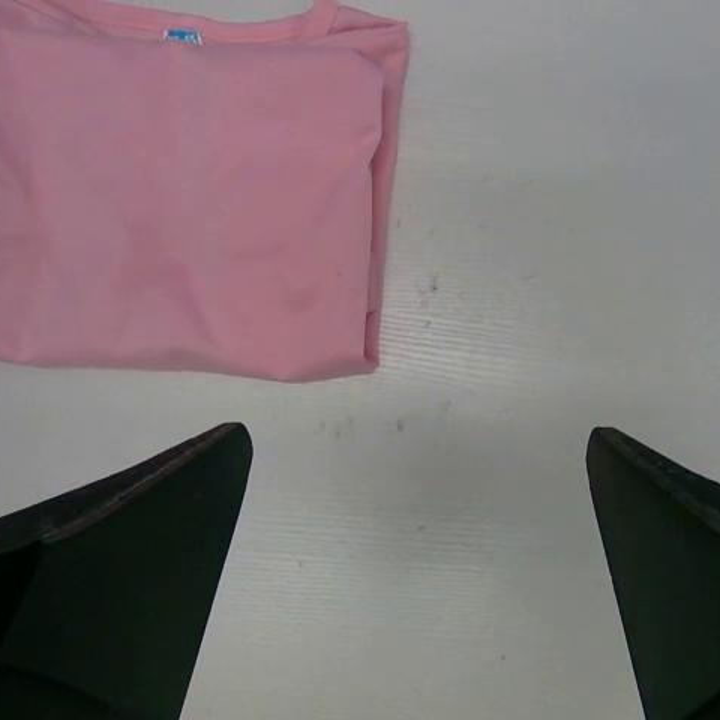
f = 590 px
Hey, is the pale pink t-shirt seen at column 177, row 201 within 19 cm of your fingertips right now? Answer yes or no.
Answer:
No
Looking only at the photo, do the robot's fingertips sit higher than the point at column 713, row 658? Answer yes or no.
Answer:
Yes
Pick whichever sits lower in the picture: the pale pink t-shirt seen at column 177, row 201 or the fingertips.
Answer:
The fingertips
